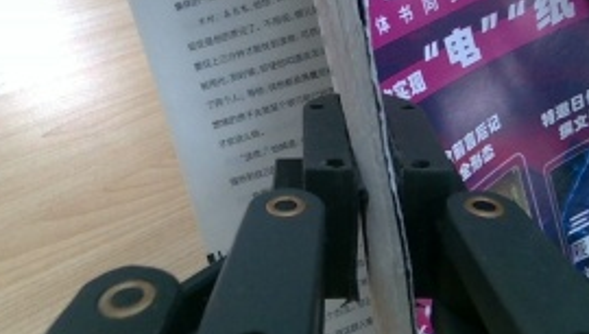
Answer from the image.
Operator: How much distance separates the camera from pixel 461,228 in meters? Round it. Just the number.
Robot: 0.07
Operator: How far is pixel 35,156 from where the picture was taken in meters? Round it. Just the number.
Robot: 0.26
Operator: Judging by depth only, is pixel 118,77 nearer to the viewer than pixel 16,162?
Robot: No
Operator: How far is pixel 158,258 from me, looking through this camera in meters? Round it. Just the number.
Robot: 0.22
Operator: What is the distance between pixel 35,156 and pixel 158,258, measured point to point in meters? Round it. Just the number.
Robot: 0.09
